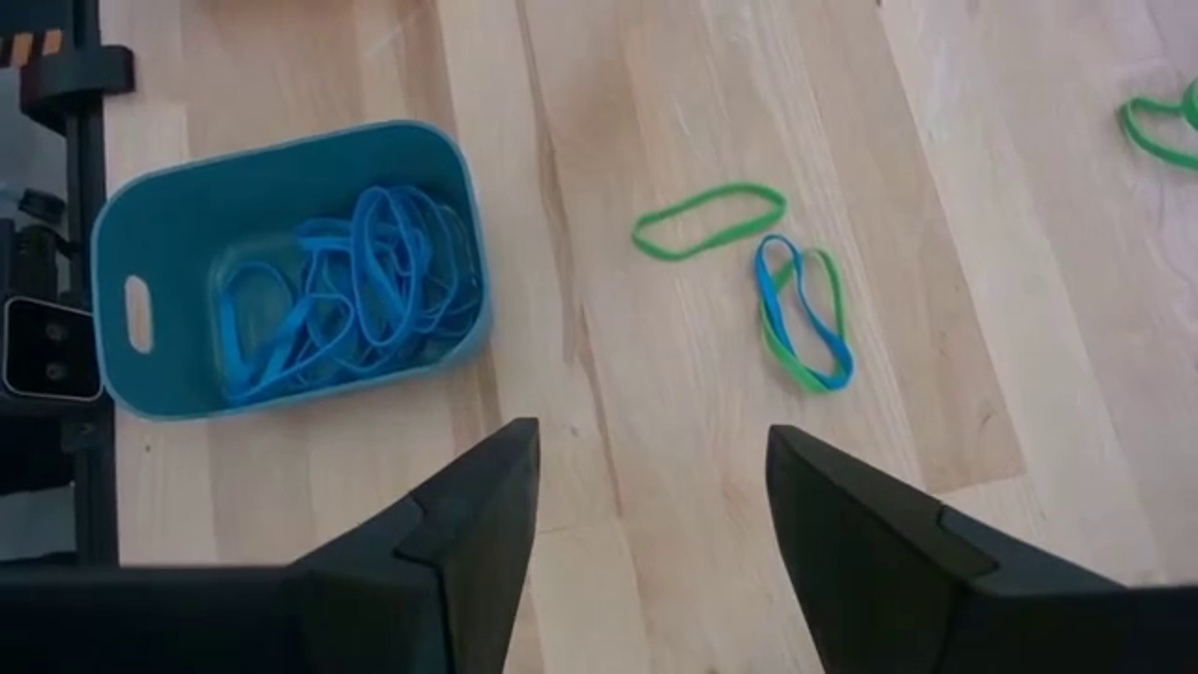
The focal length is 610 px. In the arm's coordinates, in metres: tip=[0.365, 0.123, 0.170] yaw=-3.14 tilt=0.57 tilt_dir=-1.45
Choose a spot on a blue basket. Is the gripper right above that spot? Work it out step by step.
Blue basket: pixel (130, 206)
Going straight down, the gripper lands at: (650, 459)
Gap right in the image ≈ -0.212 m
Gap up in the image ≈ 0.097 m
Image right, in the arm's axes = (cos(yaw), sin(yaw)) = (cos(-3.14), sin(-3.14)) = (-1.000, -0.002)
Image up, in the arm's axes = (-sin(yaw), cos(yaw)) = (0.002, -1.000)
Move = gap right × image right + gap up × image up = -0.212 × (-1.000, -0.002) + 0.097 × (0.002, -1.000) = (0.212, -0.097) m
New position = tip + move = (0.365, 0.123) + (0.212, -0.097) = (0.577, 0.026) m
Length of the move = √(0.212² + (-0.097)²) = 0.233 m
Lined up (within 0.02 m)? 0.233 ≥ 0.02, so no
